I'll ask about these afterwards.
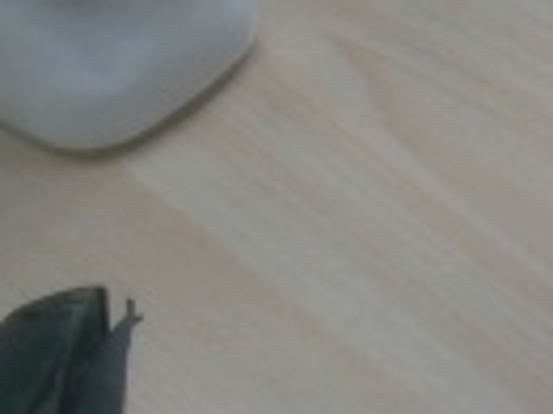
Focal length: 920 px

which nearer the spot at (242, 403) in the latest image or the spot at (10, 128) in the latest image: The spot at (242, 403) in the latest image
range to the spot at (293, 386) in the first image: 17.8 centimeters
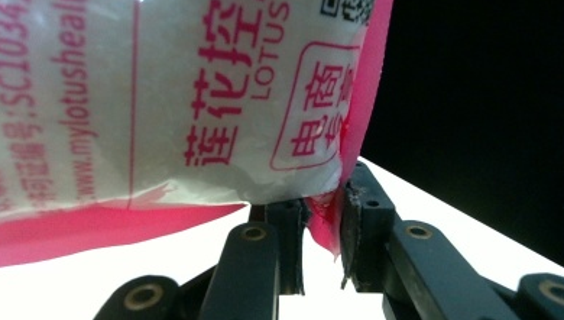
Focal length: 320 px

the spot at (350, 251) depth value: 7.9 centimeters
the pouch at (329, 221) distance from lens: 9.0 centimeters
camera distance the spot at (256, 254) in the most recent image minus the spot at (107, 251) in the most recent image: -12.9 centimeters
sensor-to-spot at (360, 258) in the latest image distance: 7.7 centimeters
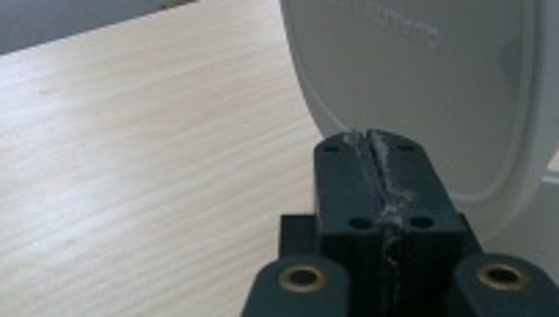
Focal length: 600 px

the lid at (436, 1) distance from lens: 10.0 centimeters
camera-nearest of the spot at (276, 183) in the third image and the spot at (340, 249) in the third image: The spot at (340, 249) in the third image
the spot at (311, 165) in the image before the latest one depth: 7.6 centimeters
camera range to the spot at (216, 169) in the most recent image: 31.2 centimeters
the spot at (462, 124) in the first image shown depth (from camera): 22.6 centimeters
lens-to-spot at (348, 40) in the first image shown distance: 24.9 centimeters
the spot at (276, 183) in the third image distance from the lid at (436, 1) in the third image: 20.4 centimeters
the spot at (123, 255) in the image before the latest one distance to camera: 19.5 centimeters
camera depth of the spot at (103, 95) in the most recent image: 38.7 centimeters
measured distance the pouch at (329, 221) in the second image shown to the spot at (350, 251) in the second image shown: 1.3 centimeters
